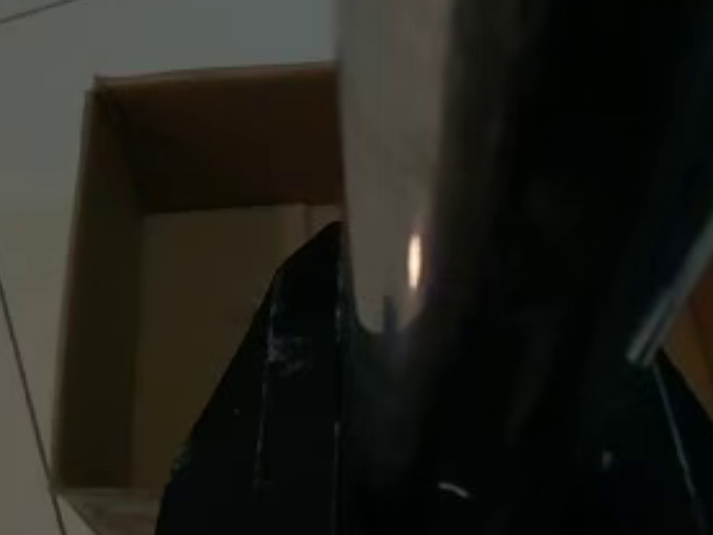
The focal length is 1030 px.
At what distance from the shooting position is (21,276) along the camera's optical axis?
75.9 centimetres

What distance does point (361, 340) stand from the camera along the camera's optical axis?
6.2 cm

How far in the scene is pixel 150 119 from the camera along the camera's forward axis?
66.0cm

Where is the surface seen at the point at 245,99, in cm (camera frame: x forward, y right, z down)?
(64.6, -7.1, -10.9)

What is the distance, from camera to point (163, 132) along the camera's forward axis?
673mm

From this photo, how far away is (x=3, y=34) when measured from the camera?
0.868 metres

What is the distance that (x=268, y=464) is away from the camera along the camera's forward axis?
0.223 feet

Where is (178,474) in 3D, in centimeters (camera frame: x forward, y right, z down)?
(7.1, -1.2, 1.4)

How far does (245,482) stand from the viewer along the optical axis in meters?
0.067

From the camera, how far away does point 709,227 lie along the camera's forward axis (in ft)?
0.188

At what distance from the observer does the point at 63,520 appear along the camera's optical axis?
68.0 centimetres
